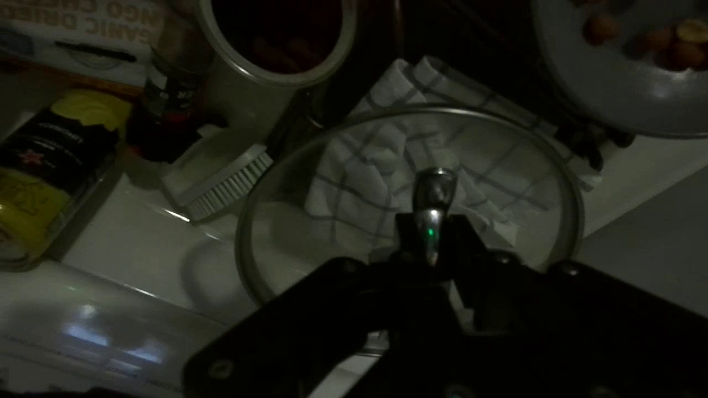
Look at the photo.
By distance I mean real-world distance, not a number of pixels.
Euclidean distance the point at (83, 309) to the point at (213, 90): 7.0 in.
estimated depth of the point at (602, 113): 8.6 in.
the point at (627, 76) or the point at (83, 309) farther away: The point at (83, 309).
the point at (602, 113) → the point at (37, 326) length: 14.3 in.
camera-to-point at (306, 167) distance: 12.5 in.
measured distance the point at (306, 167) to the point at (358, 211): 2.1 in.
